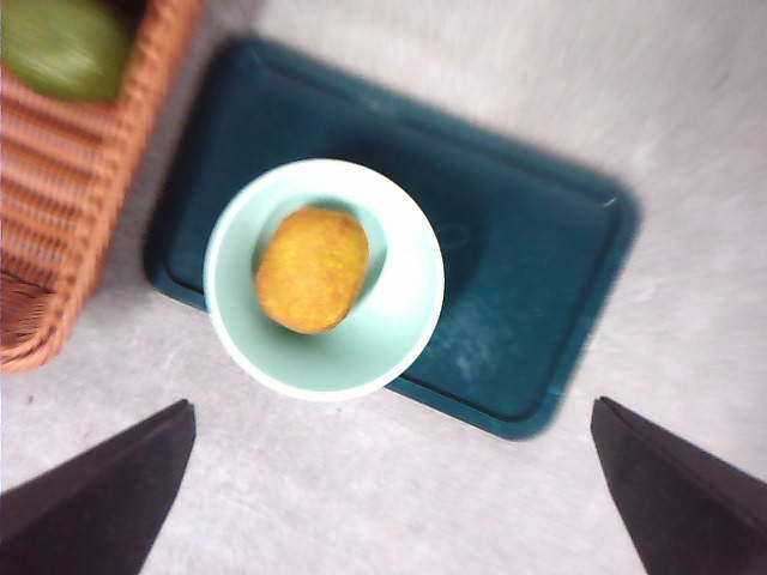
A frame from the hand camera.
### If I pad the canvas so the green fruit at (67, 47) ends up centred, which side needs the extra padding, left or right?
left

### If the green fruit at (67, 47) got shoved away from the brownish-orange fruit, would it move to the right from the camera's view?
no

